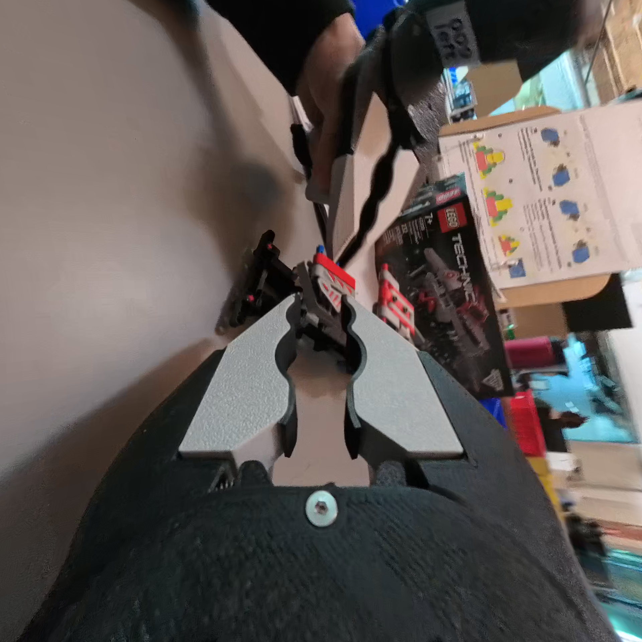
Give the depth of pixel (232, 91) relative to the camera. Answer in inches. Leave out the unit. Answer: 9.0
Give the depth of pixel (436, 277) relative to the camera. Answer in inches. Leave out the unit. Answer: 14.4
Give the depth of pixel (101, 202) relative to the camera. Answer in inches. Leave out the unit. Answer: 5.4
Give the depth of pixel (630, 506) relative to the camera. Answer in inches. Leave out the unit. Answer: 187.8
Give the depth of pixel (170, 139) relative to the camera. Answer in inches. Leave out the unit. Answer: 6.8
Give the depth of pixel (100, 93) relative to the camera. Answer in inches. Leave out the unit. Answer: 5.7
